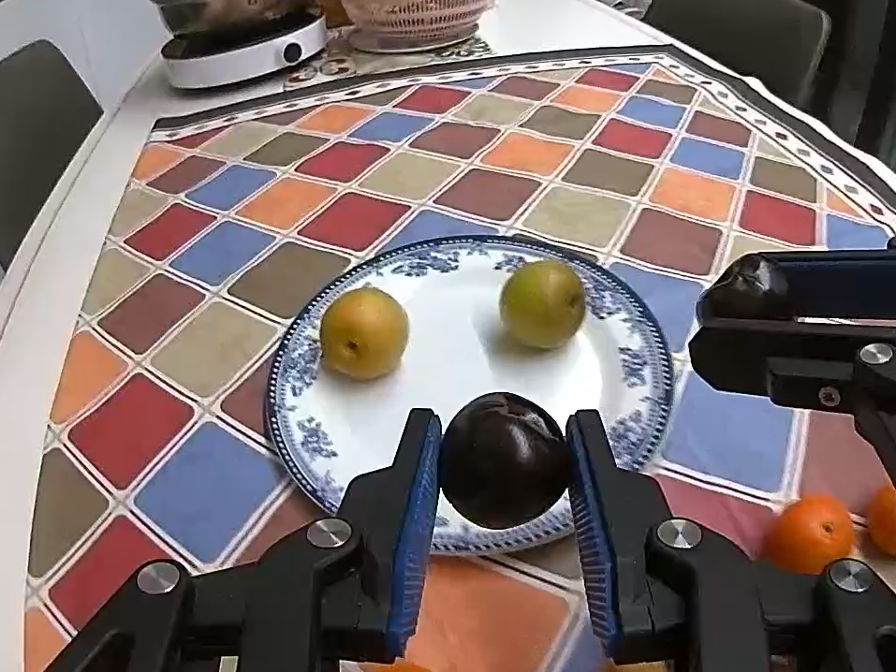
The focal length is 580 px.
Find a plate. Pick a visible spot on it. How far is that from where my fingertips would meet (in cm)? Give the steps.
Where the fingertips would meet: pixel (502, 430), depth ≈ 13.1 cm
Plate: pixel (334, 428), depth ≈ 27.8 cm
Ahead = object depth - fingertip depth = 27.8 - 13.1 = 14.7 cm
Right of the fingertips ≈ -8.6 cm
Down from the fingertips ≈ 4.1 cm
Total distance = √(ahead² + right² + down²) = √(14.7² + (-8.6)² + 4.1²) = 17.5 cm
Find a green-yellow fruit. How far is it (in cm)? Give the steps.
Position in the image: (543, 305)
Opposite edges: (542, 260), (542, 348)
Apparent span = 348 - 260 = 88 px
Physical span ≈ 4.7 cm
Distance from the camera = focal length · physical span / apparent span = 580 · 4.7 / 88 = 31.0 cm
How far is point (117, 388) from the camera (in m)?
0.30
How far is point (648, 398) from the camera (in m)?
0.29
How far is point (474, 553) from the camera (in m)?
0.22
